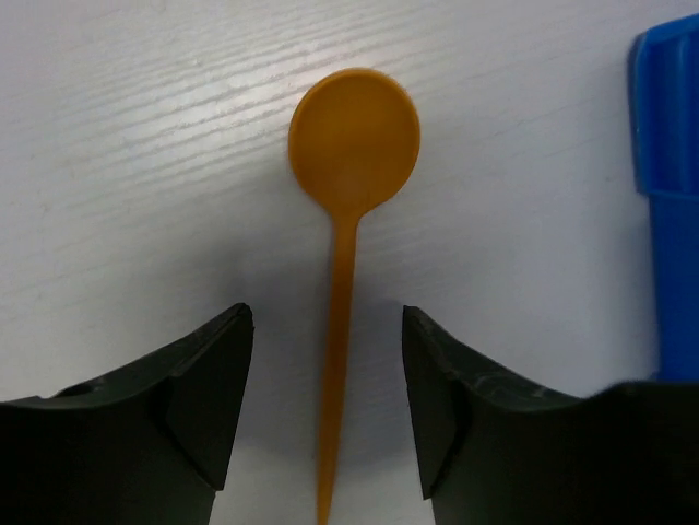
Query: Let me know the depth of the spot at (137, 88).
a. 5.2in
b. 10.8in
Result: a
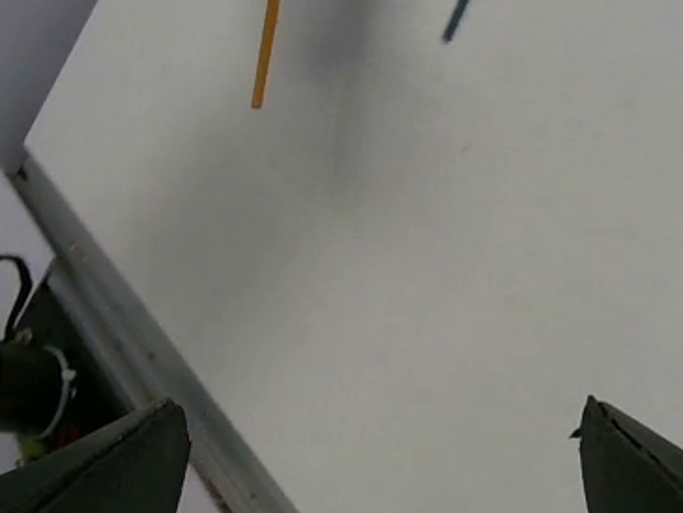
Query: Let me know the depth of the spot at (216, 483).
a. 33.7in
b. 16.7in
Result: b
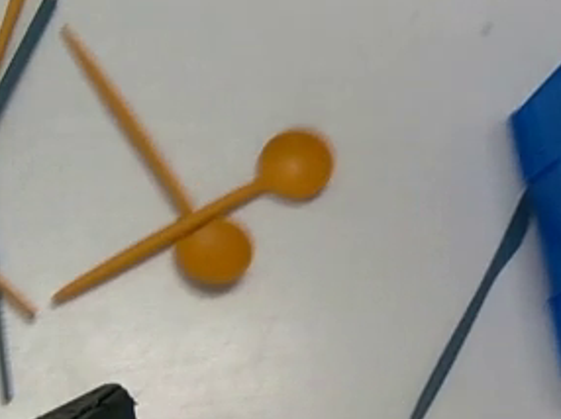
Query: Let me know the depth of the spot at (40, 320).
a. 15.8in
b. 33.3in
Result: a
